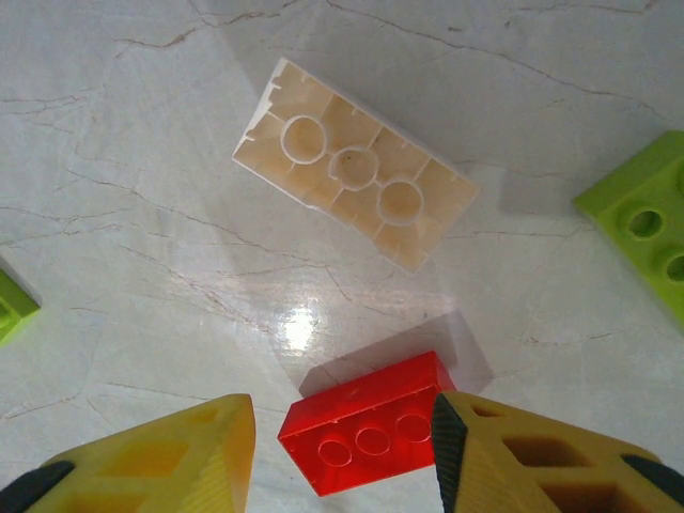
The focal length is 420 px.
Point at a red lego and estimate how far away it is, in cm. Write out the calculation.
Position in the image: (369, 422)
Edge pixels: (354, 379), (390, 477)
Size in the image = √((390 − 354)² + (477 − 379)²) = 104 px
Real size ≈ 3.7 cm
Depth = focal length × real size ÷ size in the image = 420 × 3.7 ÷ 104 = 14.9 cm
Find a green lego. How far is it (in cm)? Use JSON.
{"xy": [647, 230], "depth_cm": 11.0}
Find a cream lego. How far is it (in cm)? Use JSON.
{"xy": [355, 164], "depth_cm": 12.1}
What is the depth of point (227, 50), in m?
0.133
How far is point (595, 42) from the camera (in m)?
0.115
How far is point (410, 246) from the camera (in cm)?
12.1
